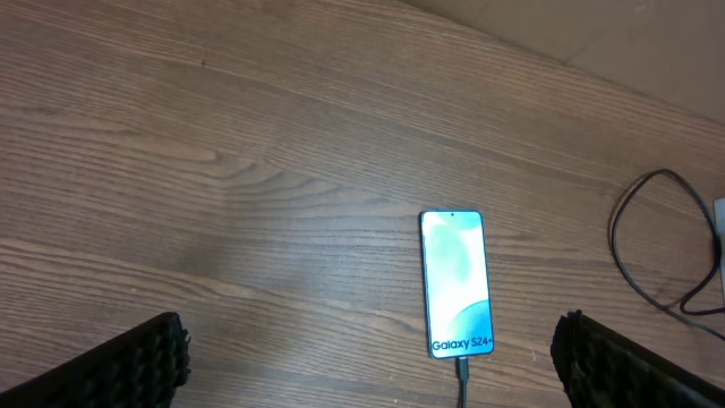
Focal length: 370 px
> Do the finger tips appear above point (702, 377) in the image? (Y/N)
Y
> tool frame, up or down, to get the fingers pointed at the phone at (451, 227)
down
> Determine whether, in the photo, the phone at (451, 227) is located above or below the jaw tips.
above
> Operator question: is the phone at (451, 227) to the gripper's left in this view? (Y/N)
N
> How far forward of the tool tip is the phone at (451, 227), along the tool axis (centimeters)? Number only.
29.0
